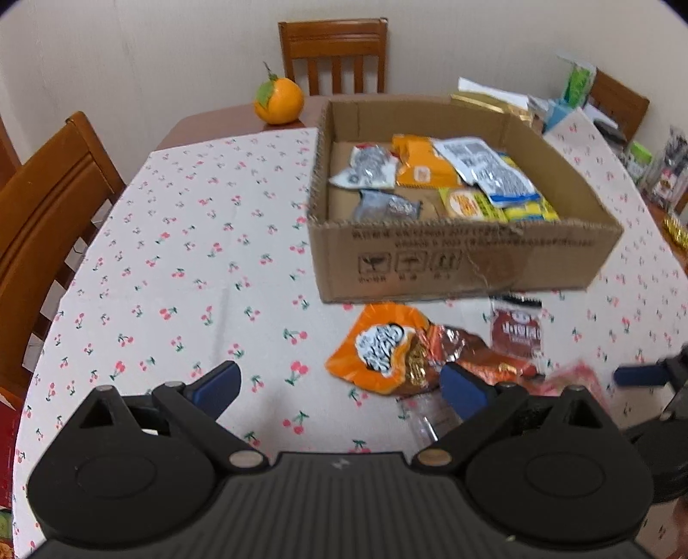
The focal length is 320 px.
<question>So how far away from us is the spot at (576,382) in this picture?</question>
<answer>16.7 cm</answer>
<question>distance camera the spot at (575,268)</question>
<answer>21.3 cm</answer>
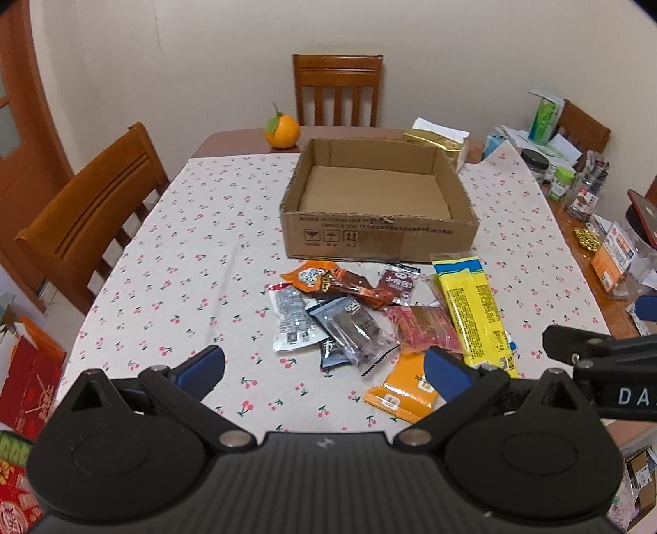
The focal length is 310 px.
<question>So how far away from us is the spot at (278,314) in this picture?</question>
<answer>35.1 cm</answer>
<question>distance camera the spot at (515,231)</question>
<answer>45.9 cm</answer>
